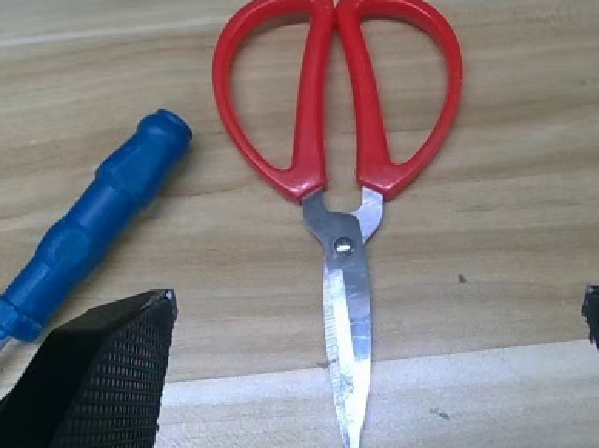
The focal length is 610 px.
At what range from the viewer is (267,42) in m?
0.24

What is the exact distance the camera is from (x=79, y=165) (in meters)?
0.23

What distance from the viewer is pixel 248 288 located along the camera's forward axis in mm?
205

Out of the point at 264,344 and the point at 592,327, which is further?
the point at 264,344

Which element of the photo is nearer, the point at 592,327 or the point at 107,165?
the point at 592,327

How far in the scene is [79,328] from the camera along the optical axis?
8.0 centimetres

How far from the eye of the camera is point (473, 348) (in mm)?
192

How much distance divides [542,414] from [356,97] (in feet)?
0.42

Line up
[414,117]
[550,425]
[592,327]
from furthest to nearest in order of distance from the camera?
[414,117]
[550,425]
[592,327]

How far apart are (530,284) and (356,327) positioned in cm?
6.0

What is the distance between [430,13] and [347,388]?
5.60 inches

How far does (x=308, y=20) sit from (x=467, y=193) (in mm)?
97

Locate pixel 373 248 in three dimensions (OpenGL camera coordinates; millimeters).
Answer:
(25, -9, -206)

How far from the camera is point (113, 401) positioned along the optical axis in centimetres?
7.7

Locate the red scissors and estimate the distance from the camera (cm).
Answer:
[336,190], 21.6 cm

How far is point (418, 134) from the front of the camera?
0.22 m

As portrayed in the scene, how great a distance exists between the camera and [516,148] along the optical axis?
0.705 feet

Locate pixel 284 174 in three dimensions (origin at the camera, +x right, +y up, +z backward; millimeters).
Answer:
(-5, 17, -213)
